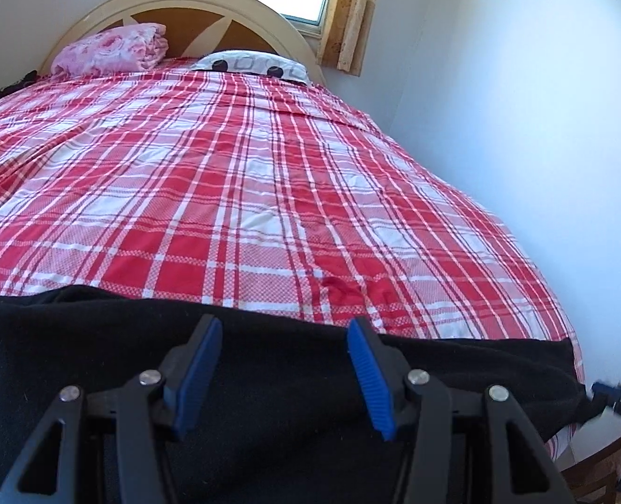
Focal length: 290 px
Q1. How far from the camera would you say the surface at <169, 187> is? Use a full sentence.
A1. The surface at <169, 187> lies at roughly 30.0 centimetres from the camera.

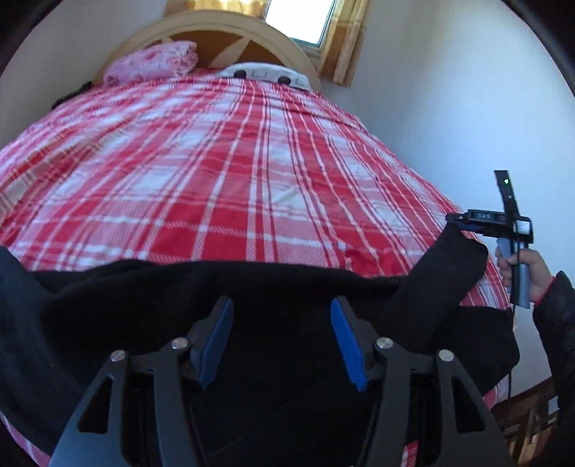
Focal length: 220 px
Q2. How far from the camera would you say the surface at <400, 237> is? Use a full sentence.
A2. The surface at <400, 237> lies at roughly 26.0 centimetres from the camera.

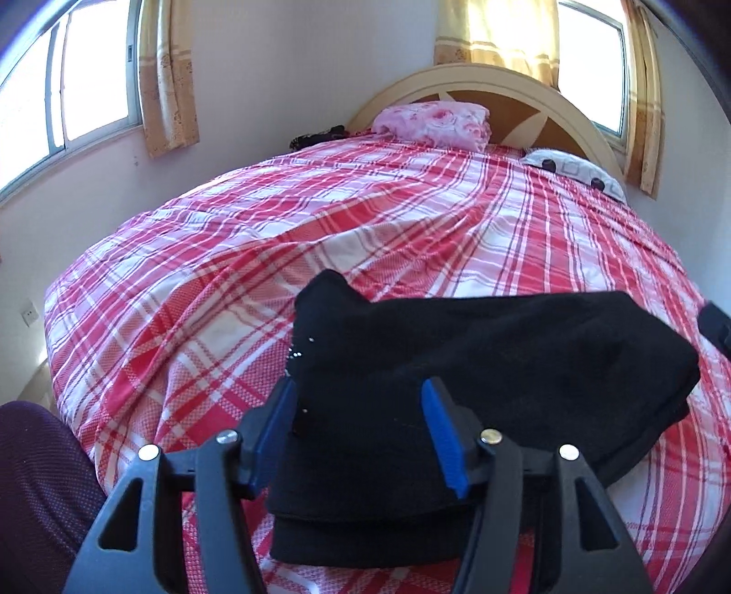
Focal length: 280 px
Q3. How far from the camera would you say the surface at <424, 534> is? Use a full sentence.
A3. The surface at <424, 534> lies at roughly 8.4 centimetres from the camera.

